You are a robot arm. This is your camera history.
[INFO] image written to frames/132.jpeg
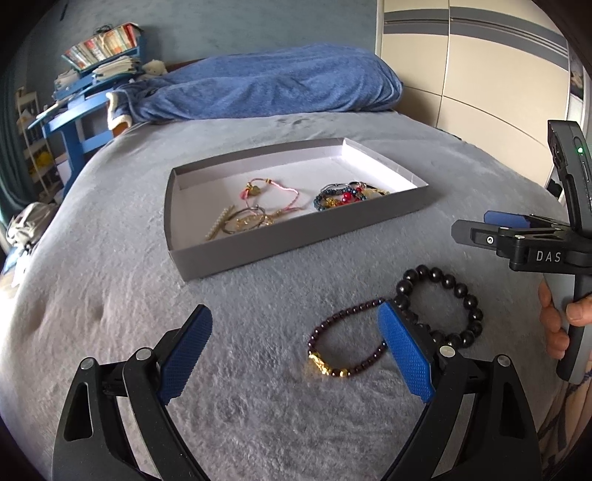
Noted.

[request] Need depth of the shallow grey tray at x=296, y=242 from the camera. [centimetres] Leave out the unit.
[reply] 19.9
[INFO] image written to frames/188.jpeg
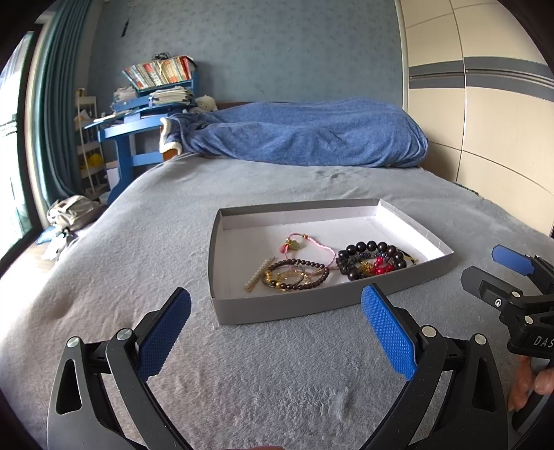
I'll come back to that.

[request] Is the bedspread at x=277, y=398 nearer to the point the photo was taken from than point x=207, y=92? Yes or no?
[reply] Yes
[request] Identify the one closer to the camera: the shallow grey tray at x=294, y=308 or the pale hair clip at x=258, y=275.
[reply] shallow grey tray
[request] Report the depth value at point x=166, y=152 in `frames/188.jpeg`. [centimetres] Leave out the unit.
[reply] 88.0
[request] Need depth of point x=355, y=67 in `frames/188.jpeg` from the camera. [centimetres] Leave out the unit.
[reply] 141.1
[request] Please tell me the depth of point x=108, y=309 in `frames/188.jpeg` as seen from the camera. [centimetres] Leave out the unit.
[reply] 16.2
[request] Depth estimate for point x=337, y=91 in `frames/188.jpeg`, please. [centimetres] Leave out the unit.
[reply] 152.7
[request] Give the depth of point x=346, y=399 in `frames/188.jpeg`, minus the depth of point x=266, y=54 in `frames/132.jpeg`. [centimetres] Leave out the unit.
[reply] -79.3
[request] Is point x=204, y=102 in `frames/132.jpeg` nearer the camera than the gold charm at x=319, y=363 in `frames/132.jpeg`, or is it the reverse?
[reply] gold charm at x=319, y=363 in `frames/132.jpeg`
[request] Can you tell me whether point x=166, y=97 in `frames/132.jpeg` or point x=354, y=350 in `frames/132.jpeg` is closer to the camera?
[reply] point x=354, y=350 in `frames/132.jpeg`
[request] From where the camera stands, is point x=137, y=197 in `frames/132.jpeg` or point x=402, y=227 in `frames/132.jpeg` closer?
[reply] point x=402, y=227 in `frames/132.jpeg`
